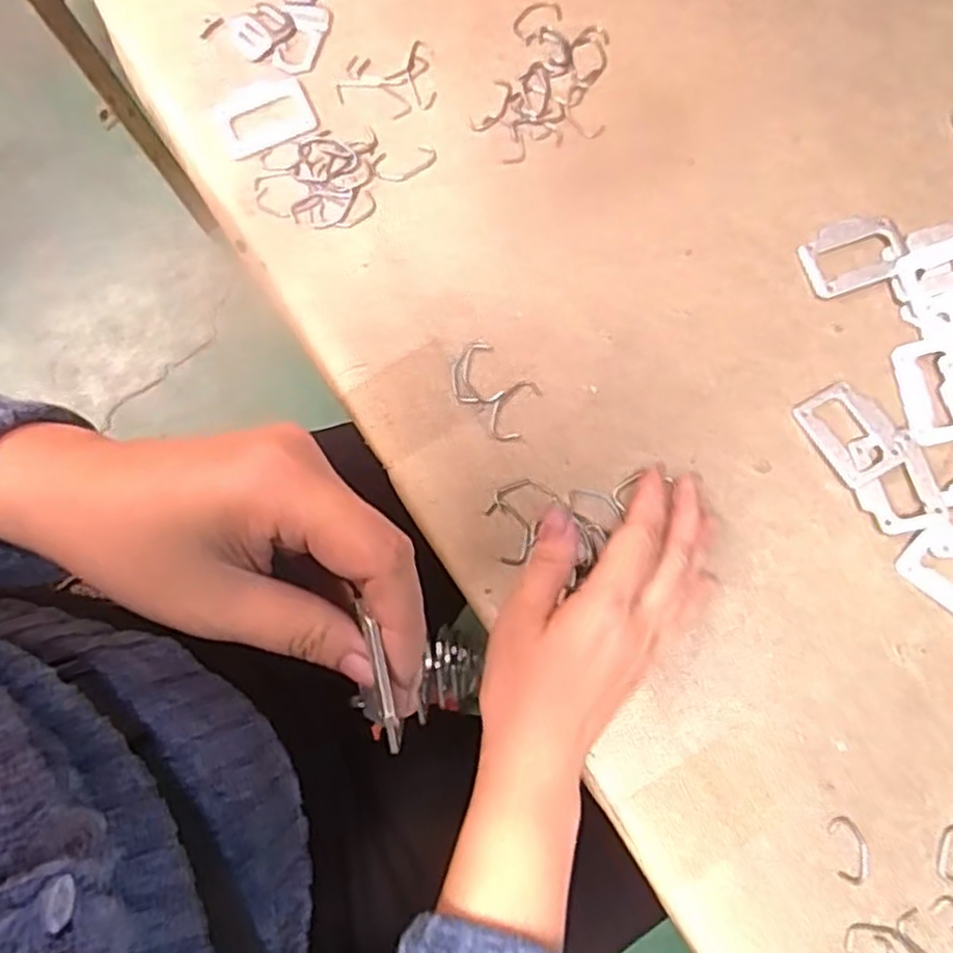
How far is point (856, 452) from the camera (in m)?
0.380
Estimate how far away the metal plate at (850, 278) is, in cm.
39.6
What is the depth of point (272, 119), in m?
0.415
